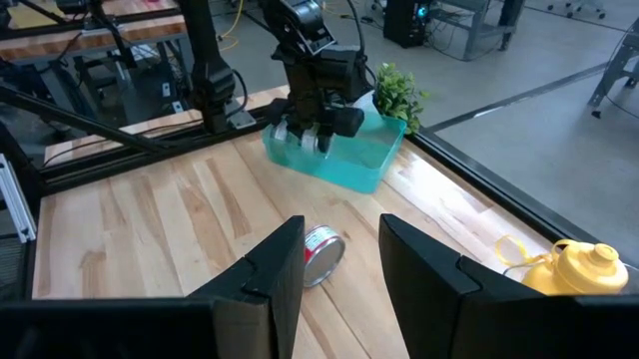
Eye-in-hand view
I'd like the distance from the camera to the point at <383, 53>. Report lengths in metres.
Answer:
~3.470 m.
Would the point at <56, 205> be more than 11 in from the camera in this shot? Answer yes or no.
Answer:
Yes.
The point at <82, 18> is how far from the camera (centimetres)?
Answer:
~140.5 cm.
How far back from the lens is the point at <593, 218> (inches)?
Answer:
~66.3 in.
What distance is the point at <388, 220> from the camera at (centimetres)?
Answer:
~9.9 cm.
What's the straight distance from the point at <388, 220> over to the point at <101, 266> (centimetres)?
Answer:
~54.2 cm.
